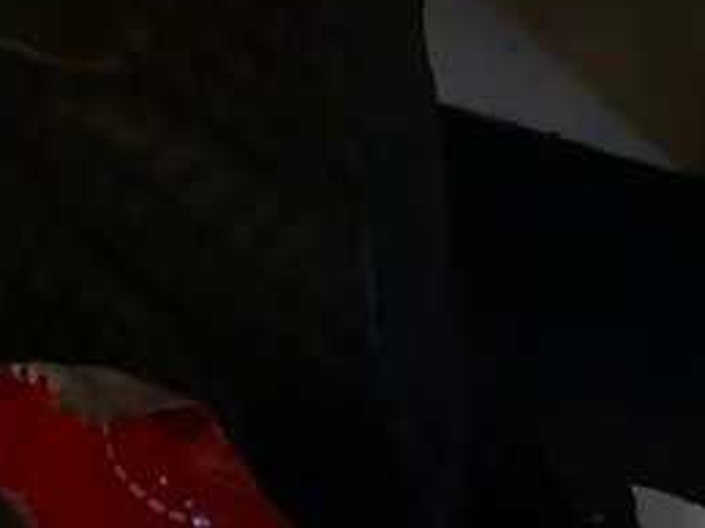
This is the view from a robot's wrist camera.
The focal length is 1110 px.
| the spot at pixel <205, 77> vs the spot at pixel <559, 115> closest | the spot at pixel <205, 77> |
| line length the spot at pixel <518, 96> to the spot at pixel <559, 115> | 26 mm |
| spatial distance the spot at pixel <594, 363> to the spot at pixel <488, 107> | 158 mm |
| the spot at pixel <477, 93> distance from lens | 623 mm |
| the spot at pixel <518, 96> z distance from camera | 625 mm |
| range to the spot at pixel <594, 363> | 627 mm |
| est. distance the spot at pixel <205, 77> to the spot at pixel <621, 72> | 605 mm |
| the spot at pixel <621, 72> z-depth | 633 mm |
